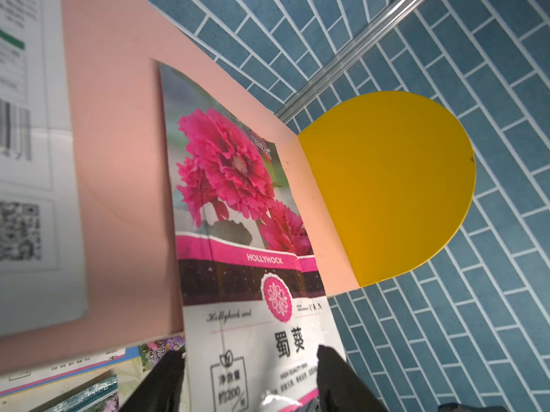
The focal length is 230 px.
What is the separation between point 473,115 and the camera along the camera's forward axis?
0.535 meters

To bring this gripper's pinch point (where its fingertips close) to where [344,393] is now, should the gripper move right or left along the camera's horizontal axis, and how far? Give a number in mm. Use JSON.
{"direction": "right", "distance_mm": 31}

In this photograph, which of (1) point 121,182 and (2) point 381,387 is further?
(2) point 381,387

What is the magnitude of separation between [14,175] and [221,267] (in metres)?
0.070

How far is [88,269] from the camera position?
6.0cm

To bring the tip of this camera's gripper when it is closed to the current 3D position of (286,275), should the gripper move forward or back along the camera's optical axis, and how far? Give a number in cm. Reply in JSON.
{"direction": "forward", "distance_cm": 4.2}

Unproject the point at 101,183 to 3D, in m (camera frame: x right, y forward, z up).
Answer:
(-0.060, 0.074, 0.007)

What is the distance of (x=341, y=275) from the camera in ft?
0.743

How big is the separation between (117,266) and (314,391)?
103mm

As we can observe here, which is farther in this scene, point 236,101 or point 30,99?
point 236,101

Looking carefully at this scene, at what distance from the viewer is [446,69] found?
0.551 meters

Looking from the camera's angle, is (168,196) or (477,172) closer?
(168,196)

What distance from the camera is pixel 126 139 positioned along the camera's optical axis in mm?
91

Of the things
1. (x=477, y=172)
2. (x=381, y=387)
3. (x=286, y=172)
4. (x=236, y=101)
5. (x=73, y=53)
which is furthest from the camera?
(x=381, y=387)

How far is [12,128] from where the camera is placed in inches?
2.33

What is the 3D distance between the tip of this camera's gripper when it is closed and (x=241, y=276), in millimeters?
28

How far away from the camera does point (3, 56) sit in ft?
0.216

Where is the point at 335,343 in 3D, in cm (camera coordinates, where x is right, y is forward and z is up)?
(3.7, 14.6, -8.1)

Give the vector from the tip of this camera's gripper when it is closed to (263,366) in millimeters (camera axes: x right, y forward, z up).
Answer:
(6, -3, -4)

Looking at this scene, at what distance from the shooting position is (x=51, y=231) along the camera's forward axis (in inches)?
2.20

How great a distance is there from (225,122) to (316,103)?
583 mm

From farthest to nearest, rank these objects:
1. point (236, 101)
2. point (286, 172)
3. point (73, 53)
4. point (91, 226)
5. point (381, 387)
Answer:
point (381, 387) > point (286, 172) > point (236, 101) > point (73, 53) > point (91, 226)

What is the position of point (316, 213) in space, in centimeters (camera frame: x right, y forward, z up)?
(4.2, 24.9, -0.9)

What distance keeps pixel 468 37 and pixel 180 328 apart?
2.342 ft

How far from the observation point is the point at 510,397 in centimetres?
52.2

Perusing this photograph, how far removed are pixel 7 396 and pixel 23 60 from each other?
0.422m

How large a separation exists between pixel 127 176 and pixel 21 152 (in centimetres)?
2.9
